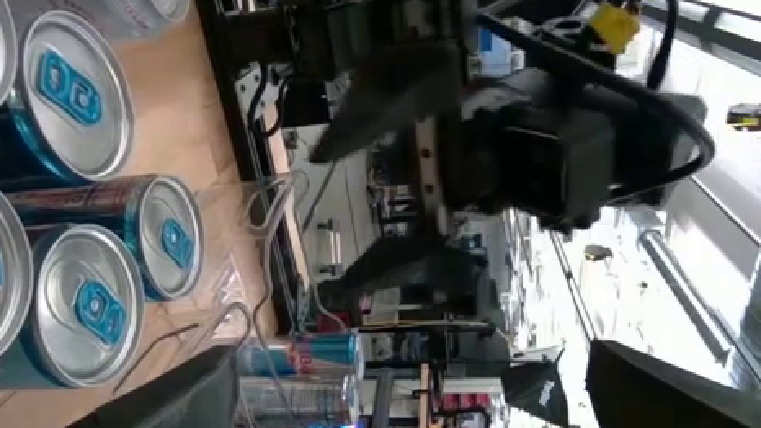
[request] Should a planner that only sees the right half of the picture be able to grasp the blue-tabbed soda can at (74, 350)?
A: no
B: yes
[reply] A
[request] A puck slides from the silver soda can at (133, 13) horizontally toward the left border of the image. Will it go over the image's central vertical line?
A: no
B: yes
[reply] A
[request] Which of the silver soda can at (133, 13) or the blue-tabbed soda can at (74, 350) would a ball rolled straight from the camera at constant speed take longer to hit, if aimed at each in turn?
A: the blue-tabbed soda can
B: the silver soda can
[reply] B
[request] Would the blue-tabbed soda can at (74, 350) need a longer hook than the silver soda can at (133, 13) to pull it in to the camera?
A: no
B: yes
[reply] A
